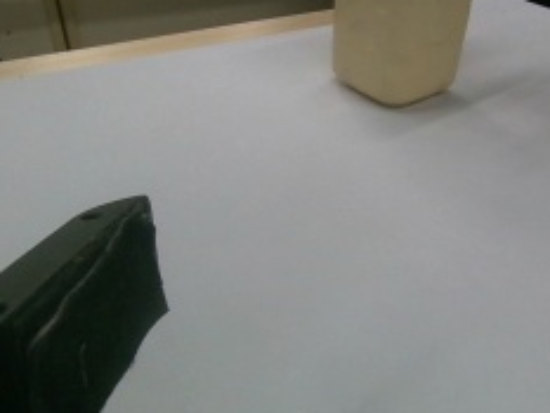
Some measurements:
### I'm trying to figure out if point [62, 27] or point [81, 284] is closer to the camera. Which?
Point [81, 284], I think.

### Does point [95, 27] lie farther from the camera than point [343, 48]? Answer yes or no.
yes

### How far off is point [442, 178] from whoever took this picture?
Approximately 30.0 cm.

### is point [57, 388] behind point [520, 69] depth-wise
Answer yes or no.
no

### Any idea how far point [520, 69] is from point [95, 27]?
My estimate is 131.8 cm.

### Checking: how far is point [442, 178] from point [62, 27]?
About 139.2 cm, straight-line.

